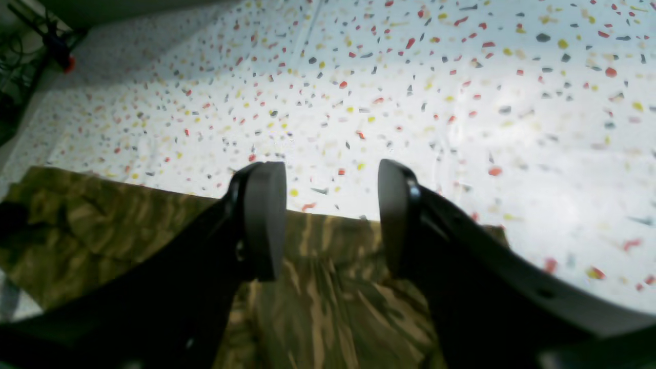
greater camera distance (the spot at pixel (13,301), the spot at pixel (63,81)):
the spot at pixel (63,81)
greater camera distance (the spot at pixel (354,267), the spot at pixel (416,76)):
the spot at pixel (416,76)
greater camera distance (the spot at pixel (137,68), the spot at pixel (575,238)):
the spot at pixel (137,68)
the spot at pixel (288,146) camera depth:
38.4 cm
